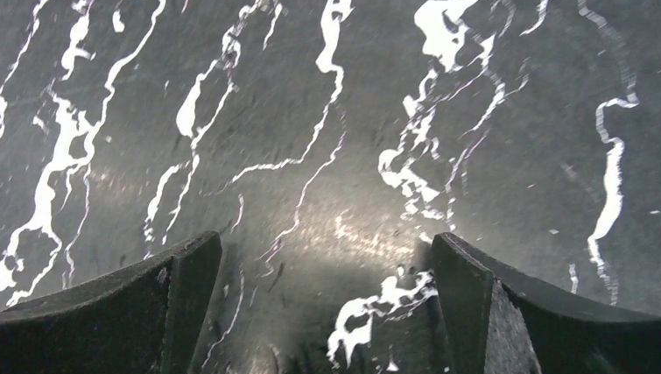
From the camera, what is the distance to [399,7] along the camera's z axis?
0.193 meters

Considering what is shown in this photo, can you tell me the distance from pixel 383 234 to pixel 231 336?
3.06 inches

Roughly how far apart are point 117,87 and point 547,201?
0.689 ft

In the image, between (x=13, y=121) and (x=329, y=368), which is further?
(x=13, y=121)

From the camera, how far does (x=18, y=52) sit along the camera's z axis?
0.197m

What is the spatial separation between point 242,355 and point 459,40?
0.177m

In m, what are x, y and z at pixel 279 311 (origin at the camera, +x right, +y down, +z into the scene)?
(-0.021, 0.053, 0.160)

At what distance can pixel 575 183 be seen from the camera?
0.167 metres

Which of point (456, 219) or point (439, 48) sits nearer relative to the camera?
point (456, 219)

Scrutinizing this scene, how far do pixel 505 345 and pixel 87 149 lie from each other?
0.626 ft

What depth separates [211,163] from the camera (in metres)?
0.178

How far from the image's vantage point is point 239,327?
0.524 feet

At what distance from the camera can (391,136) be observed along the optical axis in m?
0.176

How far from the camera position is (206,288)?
13.5cm

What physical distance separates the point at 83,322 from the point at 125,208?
0.114 m

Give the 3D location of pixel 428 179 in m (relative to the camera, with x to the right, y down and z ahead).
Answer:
(0.045, -0.003, 0.171)

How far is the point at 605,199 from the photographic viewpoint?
164mm

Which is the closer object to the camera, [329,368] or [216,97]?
[329,368]

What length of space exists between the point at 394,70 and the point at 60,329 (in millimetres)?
163

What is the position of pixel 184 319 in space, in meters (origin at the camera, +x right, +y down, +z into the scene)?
(-0.044, 0.040, 0.116)

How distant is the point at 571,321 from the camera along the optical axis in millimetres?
58
